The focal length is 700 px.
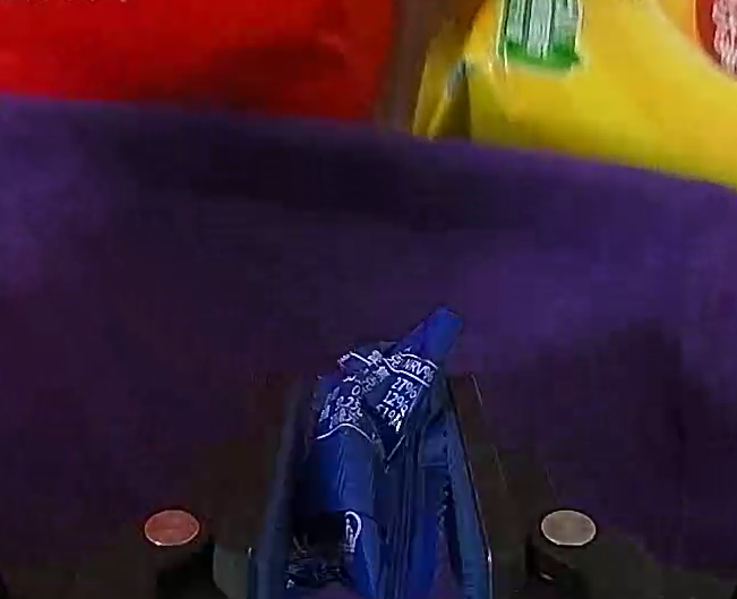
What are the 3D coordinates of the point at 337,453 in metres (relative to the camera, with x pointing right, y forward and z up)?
(-0.005, 0.105, -0.023)

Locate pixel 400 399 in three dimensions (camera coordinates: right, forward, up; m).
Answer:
(0.005, 0.111, -0.016)

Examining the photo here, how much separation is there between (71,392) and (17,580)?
13.7cm

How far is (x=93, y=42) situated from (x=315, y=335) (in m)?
0.118

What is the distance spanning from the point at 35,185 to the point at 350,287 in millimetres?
124

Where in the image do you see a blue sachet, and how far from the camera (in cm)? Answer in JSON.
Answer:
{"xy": [368, 468], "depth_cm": 10.2}

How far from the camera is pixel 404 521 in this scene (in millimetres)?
103

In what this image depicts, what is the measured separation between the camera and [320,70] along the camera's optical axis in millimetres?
202

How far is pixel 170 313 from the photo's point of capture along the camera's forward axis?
0.213 metres

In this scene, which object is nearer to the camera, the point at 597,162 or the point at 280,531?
the point at 280,531

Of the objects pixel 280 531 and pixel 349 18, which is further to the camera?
pixel 349 18

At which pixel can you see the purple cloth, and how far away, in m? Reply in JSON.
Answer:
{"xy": [243, 264], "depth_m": 0.218}

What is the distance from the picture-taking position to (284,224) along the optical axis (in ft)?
0.727

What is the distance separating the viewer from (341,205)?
0.717 feet

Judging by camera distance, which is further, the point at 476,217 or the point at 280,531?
the point at 476,217

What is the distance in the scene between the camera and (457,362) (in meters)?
0.198

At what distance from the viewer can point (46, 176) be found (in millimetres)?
232

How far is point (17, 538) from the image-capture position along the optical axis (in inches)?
7.03

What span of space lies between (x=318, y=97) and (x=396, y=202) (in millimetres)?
41
